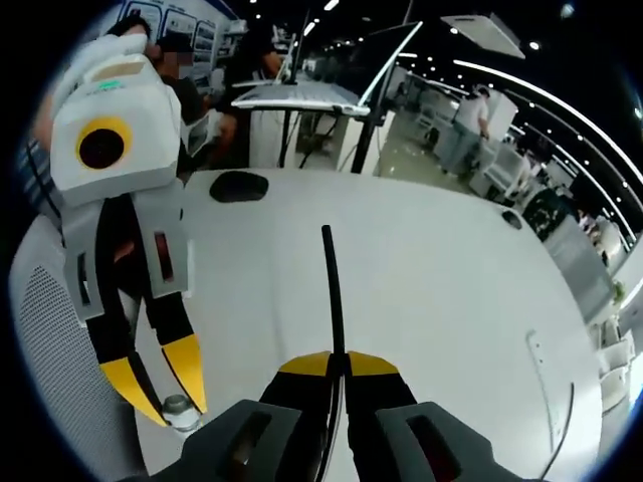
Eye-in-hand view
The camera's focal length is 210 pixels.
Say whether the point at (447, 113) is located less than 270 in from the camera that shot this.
yes
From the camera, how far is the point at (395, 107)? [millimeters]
3990 mm.
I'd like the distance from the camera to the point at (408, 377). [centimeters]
About 18.6 cm from the camera.
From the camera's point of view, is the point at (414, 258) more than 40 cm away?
no
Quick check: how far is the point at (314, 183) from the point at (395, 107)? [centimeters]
My estimate is 503.5 cm.
